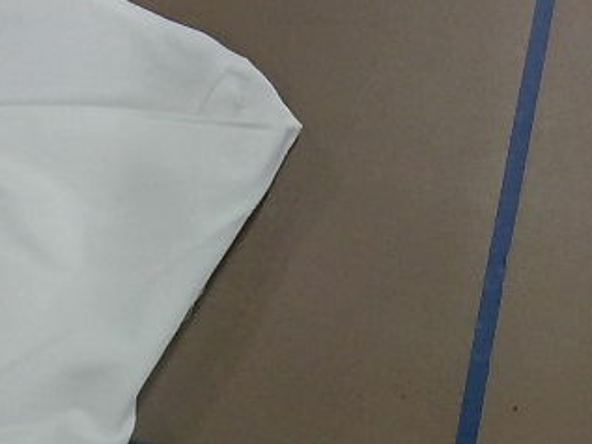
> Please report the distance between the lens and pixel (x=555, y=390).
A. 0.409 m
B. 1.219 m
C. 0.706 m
A.
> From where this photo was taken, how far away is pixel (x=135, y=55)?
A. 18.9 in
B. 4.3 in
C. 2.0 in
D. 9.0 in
A.
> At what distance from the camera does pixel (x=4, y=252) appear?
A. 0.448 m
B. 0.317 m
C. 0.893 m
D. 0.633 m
A.
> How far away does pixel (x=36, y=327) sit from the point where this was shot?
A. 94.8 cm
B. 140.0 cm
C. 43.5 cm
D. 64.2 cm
C.
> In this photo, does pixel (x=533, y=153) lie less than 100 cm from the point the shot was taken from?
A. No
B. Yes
B.
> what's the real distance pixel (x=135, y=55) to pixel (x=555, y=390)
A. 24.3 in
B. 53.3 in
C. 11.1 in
C.
